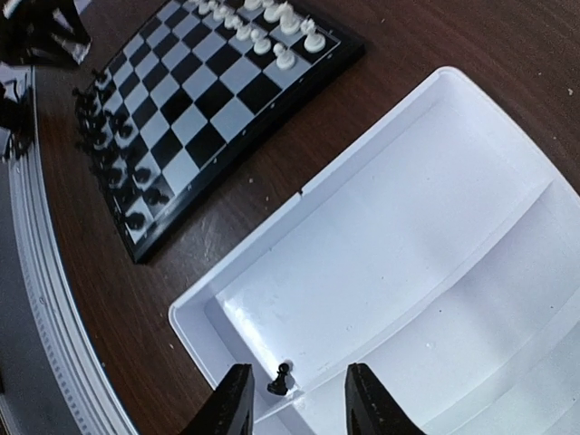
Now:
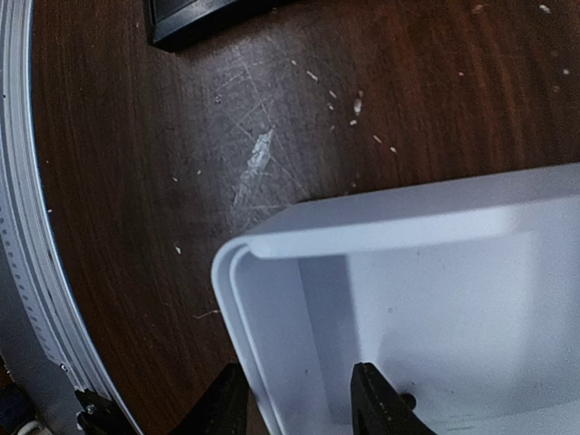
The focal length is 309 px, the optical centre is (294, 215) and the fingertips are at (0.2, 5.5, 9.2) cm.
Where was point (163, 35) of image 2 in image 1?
[139, 259]
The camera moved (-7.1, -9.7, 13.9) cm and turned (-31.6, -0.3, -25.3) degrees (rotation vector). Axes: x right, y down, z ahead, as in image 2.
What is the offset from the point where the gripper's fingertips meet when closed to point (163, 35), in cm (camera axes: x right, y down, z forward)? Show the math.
Match in image 1: (139, 259)
Lens distortion: too large to triangulate
Depth ≈ 8.8 cm
Right of the camera ≈ -4.6 cm
Down from the camera ≈ -6.2 cm
From the fingertips = (right, down, depth) - fingertips = (-4.6, -6.2, 8.8) - (0.2, 5.5, 9.2) = (-4.8, -11.7, -0.4) cm
Between the fingers? no
